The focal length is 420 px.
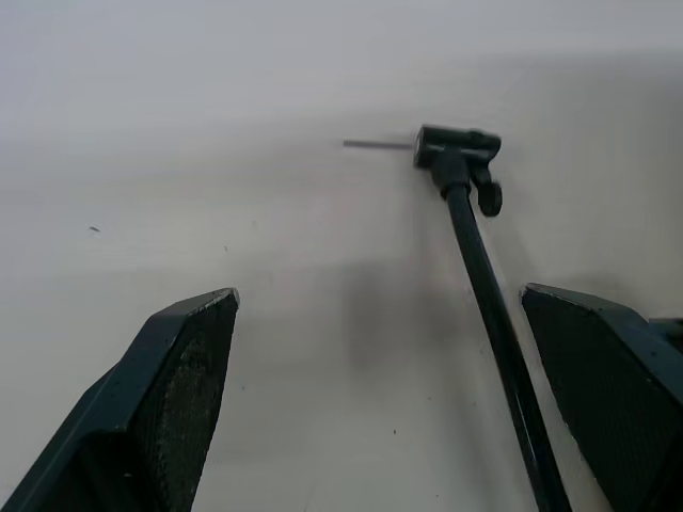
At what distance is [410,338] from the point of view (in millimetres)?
130

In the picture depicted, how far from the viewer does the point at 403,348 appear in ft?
0.42

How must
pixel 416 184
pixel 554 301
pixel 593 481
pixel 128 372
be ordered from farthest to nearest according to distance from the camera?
pixel 416 184
pixel 593 481
pixel 554 301
pixel 128 372

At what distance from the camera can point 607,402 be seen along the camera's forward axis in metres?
0.07

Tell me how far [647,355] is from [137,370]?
0.08 meters

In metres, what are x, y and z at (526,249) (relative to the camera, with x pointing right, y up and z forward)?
(0.065, 0.003, 0.149)

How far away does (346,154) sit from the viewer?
167mm

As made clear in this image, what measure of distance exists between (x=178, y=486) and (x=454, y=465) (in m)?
0.08

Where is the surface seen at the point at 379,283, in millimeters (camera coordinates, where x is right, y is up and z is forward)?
(12, -9, 140)

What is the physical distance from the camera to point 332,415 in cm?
11.6

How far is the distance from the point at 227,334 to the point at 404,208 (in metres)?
0.09

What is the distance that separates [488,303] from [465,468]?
4.5cm

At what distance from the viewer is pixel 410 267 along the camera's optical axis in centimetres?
14.3

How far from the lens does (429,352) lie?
0.421ft

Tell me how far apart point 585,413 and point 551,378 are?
1.3 cm

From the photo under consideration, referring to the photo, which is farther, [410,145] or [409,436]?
[410,145]

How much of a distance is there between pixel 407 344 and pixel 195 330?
0.07 metres

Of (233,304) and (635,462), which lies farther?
(233,304)

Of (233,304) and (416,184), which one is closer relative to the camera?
(233,304)

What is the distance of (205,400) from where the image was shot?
79 millimetres

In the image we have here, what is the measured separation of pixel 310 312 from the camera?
0.436 feet

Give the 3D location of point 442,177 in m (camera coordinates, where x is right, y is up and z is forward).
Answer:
(0.035, 0.028, 0.148)

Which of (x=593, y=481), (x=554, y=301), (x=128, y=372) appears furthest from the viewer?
(x=593, y=481)
